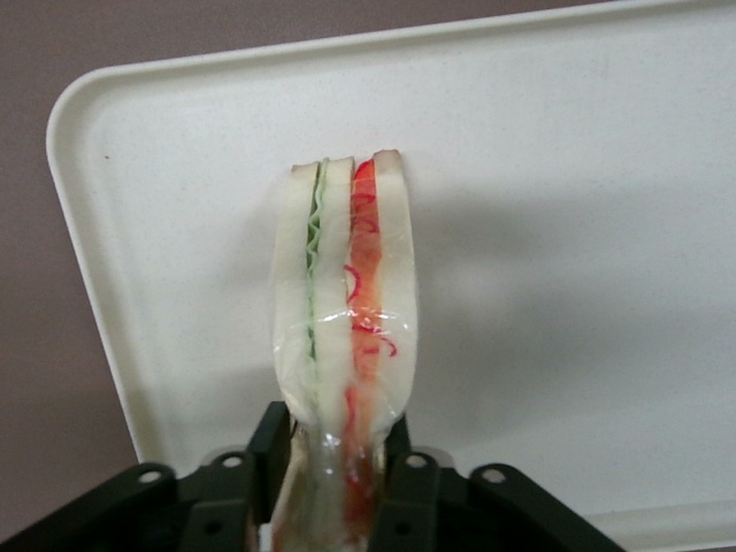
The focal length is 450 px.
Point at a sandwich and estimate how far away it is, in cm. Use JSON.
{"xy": [345, 311], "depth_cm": 14.0}
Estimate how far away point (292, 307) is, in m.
0.143
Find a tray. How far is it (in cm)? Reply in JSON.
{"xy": [574, 230], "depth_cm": 20.2}
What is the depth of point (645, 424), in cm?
22.9
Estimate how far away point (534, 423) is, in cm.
22.8
